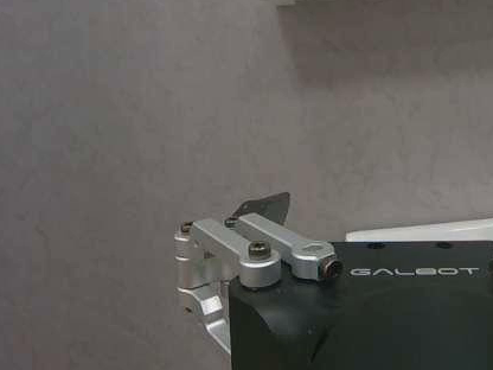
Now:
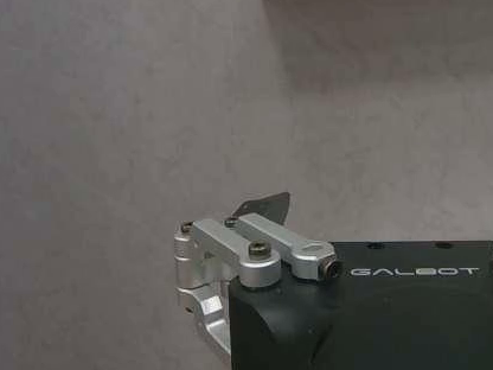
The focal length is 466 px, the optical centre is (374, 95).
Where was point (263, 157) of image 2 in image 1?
[277, 143]
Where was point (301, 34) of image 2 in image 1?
[310, 37]
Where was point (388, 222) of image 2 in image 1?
[385, 201]
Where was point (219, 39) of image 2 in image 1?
[239, 41]
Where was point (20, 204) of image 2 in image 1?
[67, 184]
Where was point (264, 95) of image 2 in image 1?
[278, 90]
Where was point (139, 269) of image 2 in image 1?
[168, 242]
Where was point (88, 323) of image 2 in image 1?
[123, 288]
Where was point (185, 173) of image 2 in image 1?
[209, 158]
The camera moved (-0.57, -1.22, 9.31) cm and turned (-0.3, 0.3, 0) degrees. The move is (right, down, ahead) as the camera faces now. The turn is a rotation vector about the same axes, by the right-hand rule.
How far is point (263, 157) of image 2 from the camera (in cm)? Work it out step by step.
In image 1: (277, 143)
Lens distortion: small
Without the rotation = (277, 143) rotated by (0.3, -0.3, 0) degrees = (275, 141)
Shift in y = 141 - 157 = -16 px
Pixels from centre = 141 - 95 = 46 px
Depth = (focal length × move down - pixels from centre × move ahead) / shift = (466 × (-1.22) - 46 × 9.31) / (-16) = (-568.52 - 428.26) / (-16) = -996.78 / (-16) = 62.3 cm
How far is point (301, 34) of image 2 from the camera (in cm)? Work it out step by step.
In image 1: (310, 37)
Lens distortion: small
Without the rotation = (310, 37) rotated by (0.3, -0.3, 0) degrees = (307, 34)
Shift in x = 307 - 301 = 6 px, too small to triangulate
Estimated depth ≈ 60.2 cm
